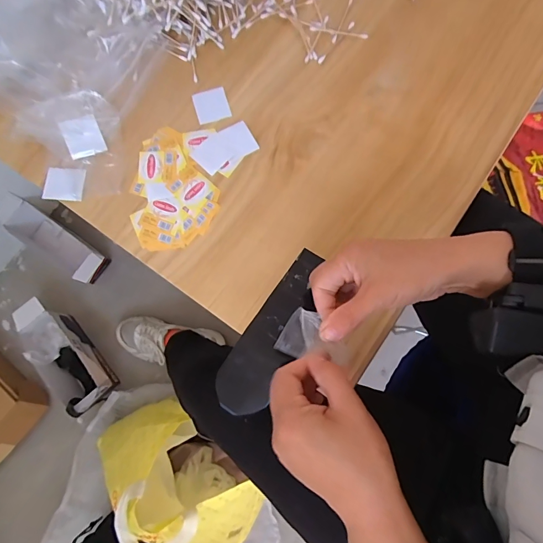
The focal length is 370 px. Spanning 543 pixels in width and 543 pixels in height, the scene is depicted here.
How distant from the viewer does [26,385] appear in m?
0.87

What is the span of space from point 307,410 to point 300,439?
1.8 centimetres

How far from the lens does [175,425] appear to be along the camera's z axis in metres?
0.60

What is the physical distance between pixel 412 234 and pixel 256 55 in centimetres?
28.8

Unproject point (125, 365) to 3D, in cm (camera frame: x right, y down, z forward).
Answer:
(-36.8, 23.7, 93.7)

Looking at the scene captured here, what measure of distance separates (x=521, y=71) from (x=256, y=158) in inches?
13.06

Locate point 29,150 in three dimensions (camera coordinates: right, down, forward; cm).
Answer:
(-28.6, -14.3, 43.9)

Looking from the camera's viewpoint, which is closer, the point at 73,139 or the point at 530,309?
the point at 530,309

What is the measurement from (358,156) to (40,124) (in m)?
0.36

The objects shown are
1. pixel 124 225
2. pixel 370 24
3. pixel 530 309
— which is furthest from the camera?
pixel 370 24

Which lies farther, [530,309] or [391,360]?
[391,360]

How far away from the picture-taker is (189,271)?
0.39 metres

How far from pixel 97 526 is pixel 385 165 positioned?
832 mm

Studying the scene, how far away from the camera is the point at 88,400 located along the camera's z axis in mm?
770

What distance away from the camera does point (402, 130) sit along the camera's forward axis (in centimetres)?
42.8

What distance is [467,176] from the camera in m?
0.40

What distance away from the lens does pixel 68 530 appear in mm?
761

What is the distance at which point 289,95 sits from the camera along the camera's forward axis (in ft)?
1.45

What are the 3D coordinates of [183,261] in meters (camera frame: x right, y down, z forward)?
(-0.094, -0.011, 0.397)

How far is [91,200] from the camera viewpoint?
0.42 meters

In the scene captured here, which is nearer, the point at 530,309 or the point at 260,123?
the point at 530,309

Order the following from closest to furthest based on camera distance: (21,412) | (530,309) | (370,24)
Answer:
(530,309) → (370,24) → (21,412)

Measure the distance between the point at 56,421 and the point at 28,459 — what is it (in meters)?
0.10
